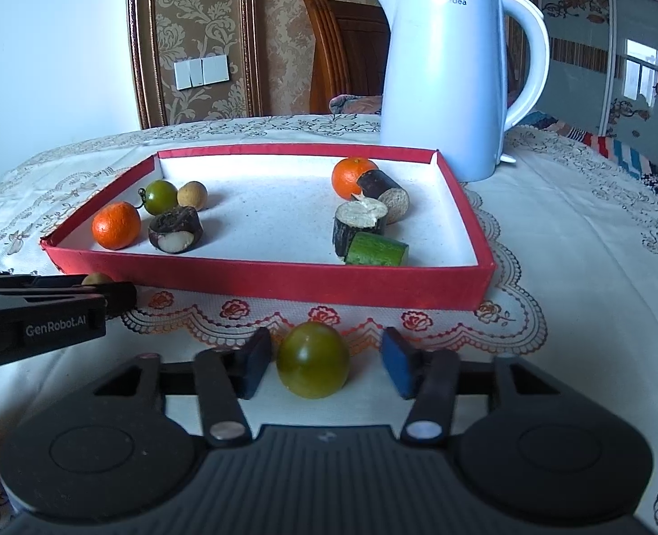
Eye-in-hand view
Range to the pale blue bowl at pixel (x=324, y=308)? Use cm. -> can't see any pale blue bowl
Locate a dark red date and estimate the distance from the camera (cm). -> dark red date not found
Tell me the distance from the viewpoint to the spot at (x=309, y=384). Use cm. -> ~12.4 cm
Find a green tomato. Give the pixel, then the depth in cm. -> (x=313, y=360), 12.2 cm
